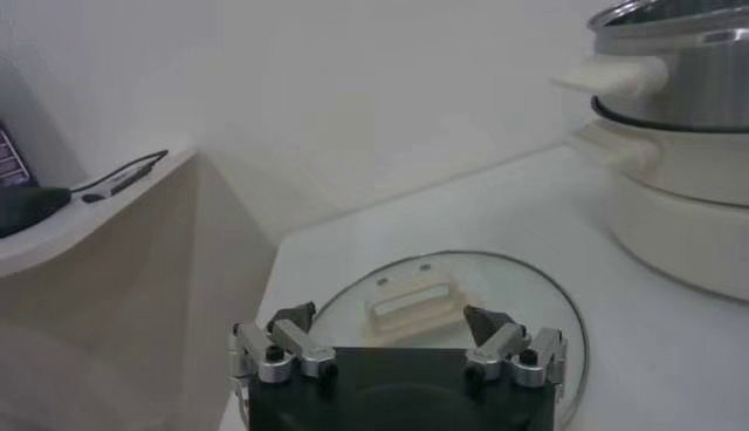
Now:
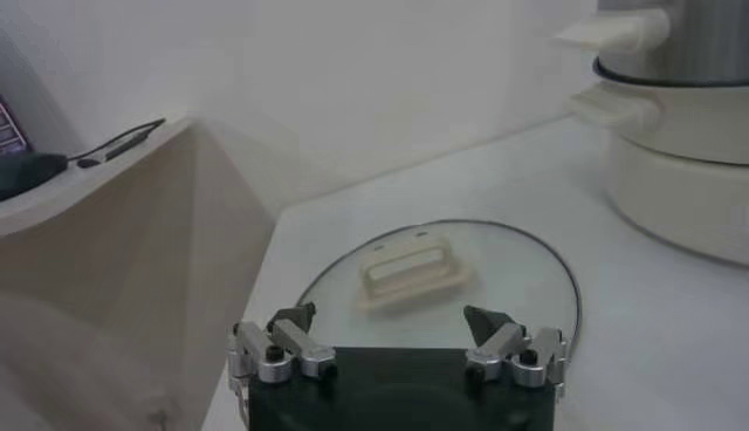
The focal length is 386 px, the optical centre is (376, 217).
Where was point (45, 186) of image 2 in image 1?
[48, 222]
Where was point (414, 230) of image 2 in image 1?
[418, 261]
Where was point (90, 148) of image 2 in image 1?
[94, 178]
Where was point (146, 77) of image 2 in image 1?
[150, 108]
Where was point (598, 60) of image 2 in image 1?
[596, 98]
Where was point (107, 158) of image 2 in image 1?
[111, 193]
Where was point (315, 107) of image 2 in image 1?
[317, 136]
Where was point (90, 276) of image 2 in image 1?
[89, 305]
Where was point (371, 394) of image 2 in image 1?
on the gripper
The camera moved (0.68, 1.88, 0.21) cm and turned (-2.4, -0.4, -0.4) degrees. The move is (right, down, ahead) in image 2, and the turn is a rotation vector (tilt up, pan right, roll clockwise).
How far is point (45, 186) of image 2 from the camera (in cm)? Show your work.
In image 1: (48, 222)
Lens distortion: small
Corrected for the turn = (48, 222) rotated by (2.4, 0.4, 0.4) degrees = (52, 204)
Disparity in y = 204 - 186 = 18 px
Pixels from centre = 204 - 217 = -13 px
Depth = (focal length × move down - pixels from centre × move ahead) / disparity = (386 × 1.88 - (-13) × 0.21) / 18 = (725.68 - (-2.73)) / 18 = 728.41 / 18 = 40.5 cm
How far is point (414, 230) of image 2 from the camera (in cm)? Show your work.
In image 1: (418, 261)
Lens distortion: small
Corrected for the turn = (418, 261) rotated by (2.4, 0.4, 0.4) degrees = (420, 245)
Disparity in y = 245 - 230 = 15 px
Pixels from centre = 245 - 217 = 28 px
Depth = (focal length × move down - pixels from centre × move ahead) / disparity = (386 × 1.88 - 28 × 0.21) / 15 = (725.68 - 5.88) / 15 = 719.8 / 15 = 48.0 cm
